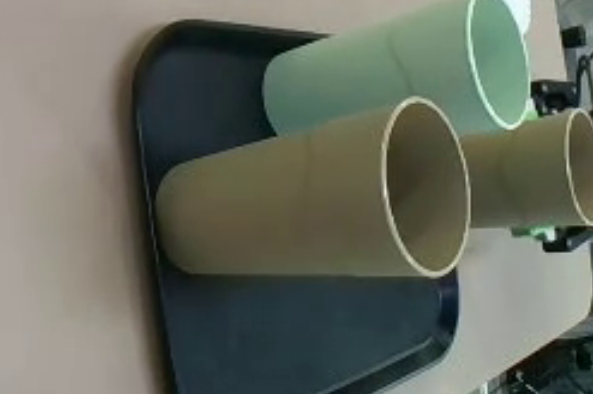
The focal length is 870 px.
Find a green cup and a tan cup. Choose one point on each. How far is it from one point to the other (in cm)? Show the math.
Green cup: pixel (454, 54), depth ~ 47.7 cm
Tan cup: pixel (358, 193), depth ~ 38.7 cm
Difference across the image ~ 9.6 cm
Depth difference = 47.7 - 38.7 = 9.0 cm
Total distance = sqrt(difference across the image**2 + depth difference**2) = sqrt(9.6**2 + 9.0**2) = 13.2 cm
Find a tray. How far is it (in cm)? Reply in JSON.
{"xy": [267, 354], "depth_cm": 54.8}
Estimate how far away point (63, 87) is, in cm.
43.3
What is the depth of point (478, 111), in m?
0.49
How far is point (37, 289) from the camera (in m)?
0.41
